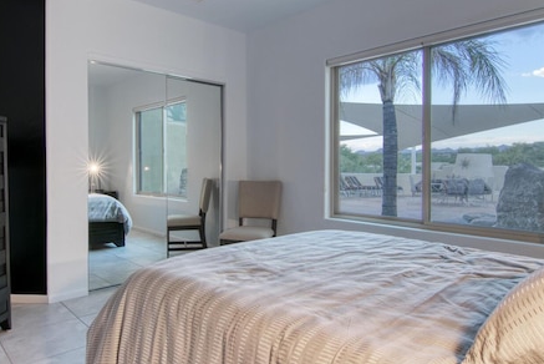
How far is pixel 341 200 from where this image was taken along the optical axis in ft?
12.6

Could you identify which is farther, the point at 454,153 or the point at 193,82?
the point at 193,82

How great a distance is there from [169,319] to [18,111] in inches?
103

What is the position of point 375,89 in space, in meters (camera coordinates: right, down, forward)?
(0.96, -0.88, 3.55)

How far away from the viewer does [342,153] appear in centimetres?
382

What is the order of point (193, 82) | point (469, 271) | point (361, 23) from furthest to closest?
1. point (193, 82)
2. point (361, 23)
3. point (469, 271)

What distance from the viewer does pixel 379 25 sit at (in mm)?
3289

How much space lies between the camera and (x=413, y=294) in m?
1.31

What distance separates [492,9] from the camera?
2688 millimetres

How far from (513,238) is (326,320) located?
229cm

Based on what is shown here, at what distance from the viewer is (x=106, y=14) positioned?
331cm

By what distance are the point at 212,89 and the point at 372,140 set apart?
6.24ft

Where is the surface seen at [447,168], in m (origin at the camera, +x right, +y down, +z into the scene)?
(1.41, -0.11, 3.11)

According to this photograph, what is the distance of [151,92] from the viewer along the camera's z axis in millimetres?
3769

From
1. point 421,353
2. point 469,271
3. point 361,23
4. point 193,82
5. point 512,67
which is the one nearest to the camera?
point 421,353

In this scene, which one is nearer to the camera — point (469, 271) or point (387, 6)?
point (469, 271)

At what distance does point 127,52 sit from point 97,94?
485 millimetres

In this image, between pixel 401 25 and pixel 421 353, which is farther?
pixel 401 25

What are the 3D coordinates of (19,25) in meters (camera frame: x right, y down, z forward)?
(-2.08, -1.28, 2.95)

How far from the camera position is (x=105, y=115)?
3.45 metres

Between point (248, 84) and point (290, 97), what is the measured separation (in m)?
0.72

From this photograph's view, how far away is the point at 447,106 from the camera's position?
10.1 feet

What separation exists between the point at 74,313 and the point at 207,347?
220 cm
